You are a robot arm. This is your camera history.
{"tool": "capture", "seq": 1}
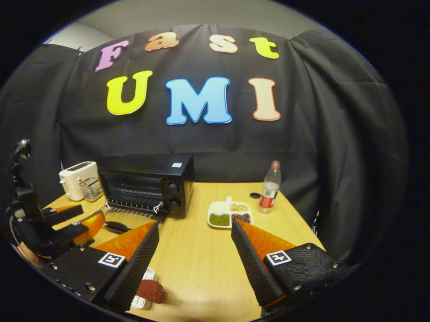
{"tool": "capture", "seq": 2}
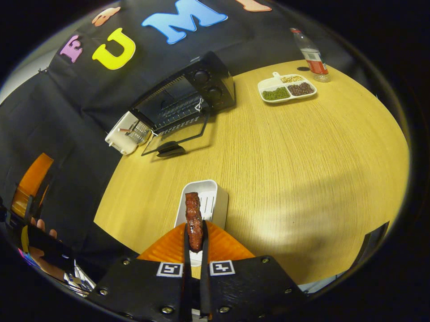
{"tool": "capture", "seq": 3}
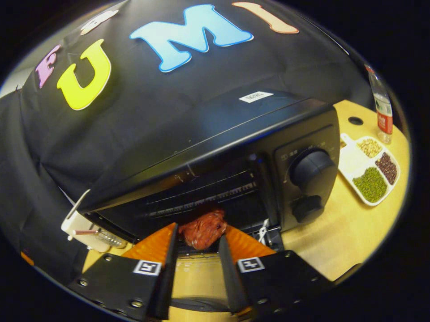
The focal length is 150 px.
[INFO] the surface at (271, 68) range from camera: 327 millimeters
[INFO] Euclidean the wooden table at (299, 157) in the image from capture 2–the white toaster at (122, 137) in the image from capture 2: 634 millimeters
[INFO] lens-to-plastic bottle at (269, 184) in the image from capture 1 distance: 419 millimeters
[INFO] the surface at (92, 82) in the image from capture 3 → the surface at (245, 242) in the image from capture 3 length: 609 millimeters
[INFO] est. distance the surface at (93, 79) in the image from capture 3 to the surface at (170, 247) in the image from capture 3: 578 millimeters
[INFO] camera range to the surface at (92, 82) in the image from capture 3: 280 millimeters
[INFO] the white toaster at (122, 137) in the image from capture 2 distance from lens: 528 millimeters
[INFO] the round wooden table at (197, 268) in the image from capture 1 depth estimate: 231 millimeters
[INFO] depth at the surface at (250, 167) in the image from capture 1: 755 millimeters
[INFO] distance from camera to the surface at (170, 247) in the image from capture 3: 87 millimeters
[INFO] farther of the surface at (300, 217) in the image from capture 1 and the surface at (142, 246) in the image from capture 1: The surface at (300, 217) in the image from capture 1
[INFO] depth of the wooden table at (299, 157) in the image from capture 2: 196 millimeters
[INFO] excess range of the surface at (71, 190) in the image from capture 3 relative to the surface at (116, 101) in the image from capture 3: 132 millimeters
